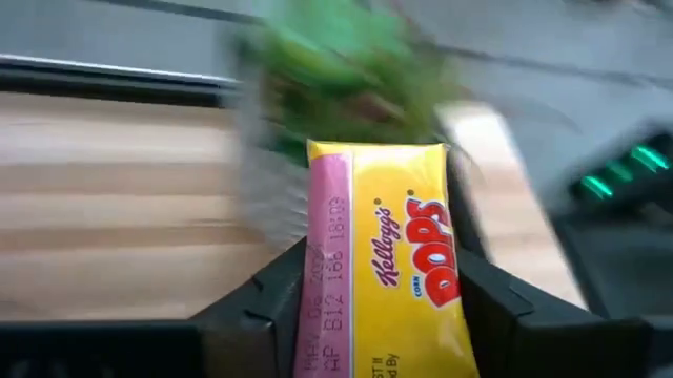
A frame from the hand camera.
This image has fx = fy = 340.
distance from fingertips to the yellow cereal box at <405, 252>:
3.2 centimeters
